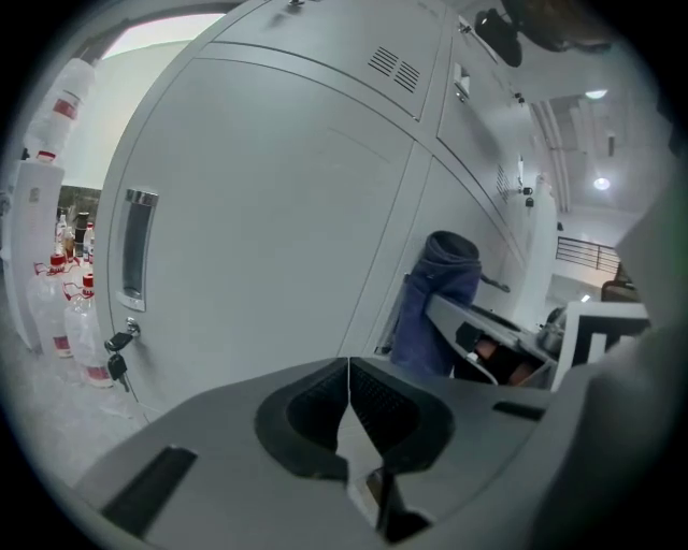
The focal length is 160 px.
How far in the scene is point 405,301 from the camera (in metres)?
0.173

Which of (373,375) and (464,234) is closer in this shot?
(373,375)

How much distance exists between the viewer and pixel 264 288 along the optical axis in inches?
5.06

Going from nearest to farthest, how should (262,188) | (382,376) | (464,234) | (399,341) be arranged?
1. (382,376)
2. (262,188)
3. (399,341)
4. (464,234)

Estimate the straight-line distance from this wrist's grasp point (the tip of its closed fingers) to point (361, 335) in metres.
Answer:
0.067

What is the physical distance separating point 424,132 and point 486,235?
0.199 m

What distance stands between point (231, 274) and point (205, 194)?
0.068 m

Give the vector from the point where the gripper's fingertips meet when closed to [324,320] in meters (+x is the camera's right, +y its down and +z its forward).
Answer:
(-0.029, -0.009, 0.044)

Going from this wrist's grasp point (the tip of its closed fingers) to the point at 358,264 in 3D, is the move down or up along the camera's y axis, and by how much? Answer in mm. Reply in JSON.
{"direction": "up", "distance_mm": 63}

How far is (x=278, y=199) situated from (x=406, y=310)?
0.546 ft

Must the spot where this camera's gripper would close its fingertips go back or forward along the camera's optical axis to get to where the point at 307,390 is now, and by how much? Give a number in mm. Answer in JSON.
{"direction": "back", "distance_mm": 46}

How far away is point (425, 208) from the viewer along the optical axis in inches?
6.56

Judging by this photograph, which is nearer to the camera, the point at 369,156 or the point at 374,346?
the point at 369,156

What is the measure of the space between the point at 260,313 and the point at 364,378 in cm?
10.2

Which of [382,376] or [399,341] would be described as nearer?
[382,376]

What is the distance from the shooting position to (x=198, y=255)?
0.103 metres

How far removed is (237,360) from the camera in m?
0.132

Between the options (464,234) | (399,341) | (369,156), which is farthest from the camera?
(464,234)

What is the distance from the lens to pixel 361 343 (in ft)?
0.581

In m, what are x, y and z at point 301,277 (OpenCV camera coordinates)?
(-0.038, 0.002, 0.137)

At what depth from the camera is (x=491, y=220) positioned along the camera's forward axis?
226 millimetres

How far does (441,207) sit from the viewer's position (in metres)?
0.175

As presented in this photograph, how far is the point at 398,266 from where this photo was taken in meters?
0.170

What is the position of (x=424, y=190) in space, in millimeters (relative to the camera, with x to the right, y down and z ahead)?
(89, -96, 161)

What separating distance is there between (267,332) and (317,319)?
49mm

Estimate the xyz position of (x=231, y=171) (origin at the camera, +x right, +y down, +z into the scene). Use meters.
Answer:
(-0.089, -0.081, 0.098)

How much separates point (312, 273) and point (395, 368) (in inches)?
3.86
